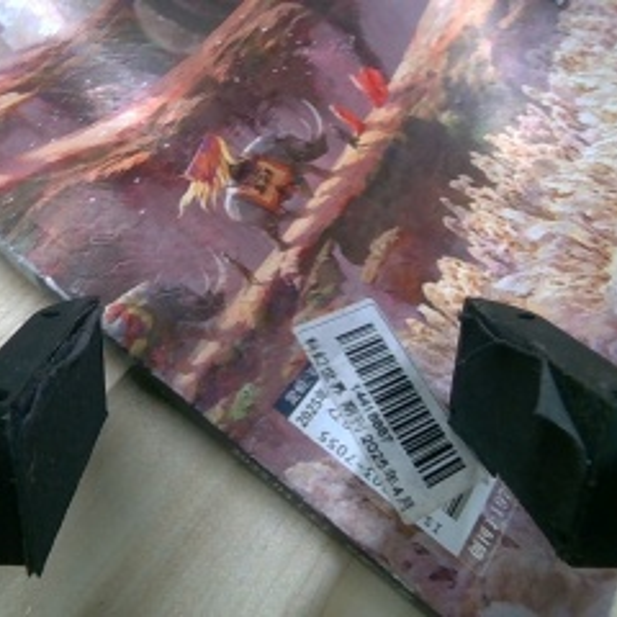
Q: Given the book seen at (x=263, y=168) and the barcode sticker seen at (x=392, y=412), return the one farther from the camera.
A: the book
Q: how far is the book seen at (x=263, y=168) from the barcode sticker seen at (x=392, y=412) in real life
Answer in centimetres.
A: around 6.1cm
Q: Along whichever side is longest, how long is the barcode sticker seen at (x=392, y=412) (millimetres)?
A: around 40mm
